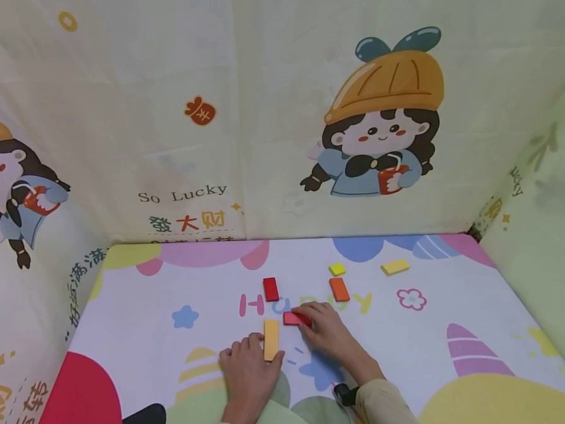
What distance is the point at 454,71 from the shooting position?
54.7 centimetres

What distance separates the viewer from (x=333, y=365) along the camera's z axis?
0.589 m

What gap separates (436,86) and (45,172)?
828 millimetres

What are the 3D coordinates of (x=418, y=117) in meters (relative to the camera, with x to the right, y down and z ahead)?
(0.259, -0.205, 0.615)

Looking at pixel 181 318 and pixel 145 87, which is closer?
pixel 145 87

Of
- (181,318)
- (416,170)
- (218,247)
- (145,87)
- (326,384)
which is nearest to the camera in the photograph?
(145,87)

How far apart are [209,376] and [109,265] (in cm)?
41.5

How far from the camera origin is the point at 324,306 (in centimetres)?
62.8

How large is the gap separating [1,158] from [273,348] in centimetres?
69.6

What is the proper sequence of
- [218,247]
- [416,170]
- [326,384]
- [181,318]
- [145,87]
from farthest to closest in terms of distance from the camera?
[218,247]
[416,170]
[181,318]
[326,384]
[145,87]

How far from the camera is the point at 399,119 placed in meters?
0.610

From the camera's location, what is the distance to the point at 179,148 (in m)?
0.575

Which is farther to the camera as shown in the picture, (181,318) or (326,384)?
(181,318)

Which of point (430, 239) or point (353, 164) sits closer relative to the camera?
point (353, 164)

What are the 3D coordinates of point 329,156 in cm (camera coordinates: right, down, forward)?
(9.8, -13.3, 65.5)

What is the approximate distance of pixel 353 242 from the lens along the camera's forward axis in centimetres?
82.1

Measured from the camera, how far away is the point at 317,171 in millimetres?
683

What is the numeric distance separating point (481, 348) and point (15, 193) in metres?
1.029

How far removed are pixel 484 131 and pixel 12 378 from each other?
1044mm

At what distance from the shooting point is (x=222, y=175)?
2.163 feet

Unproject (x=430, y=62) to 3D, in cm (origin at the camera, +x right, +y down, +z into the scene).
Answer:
(24.4, -27.9, 53.7)

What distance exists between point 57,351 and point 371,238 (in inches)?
32.71

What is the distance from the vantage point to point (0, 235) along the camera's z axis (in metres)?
0.451
